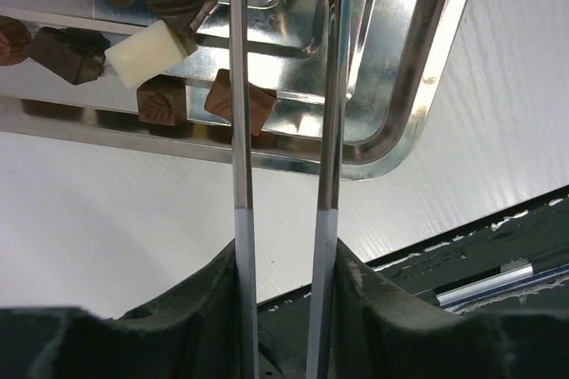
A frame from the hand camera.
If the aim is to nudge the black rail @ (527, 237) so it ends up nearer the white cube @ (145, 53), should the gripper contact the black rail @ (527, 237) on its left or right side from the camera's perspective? right
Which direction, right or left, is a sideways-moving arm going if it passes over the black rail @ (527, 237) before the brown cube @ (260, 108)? left
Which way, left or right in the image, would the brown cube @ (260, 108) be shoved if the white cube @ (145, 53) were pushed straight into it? right
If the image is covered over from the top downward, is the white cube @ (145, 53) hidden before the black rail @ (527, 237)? yes
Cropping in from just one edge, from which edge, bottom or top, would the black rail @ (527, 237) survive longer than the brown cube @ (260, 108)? top
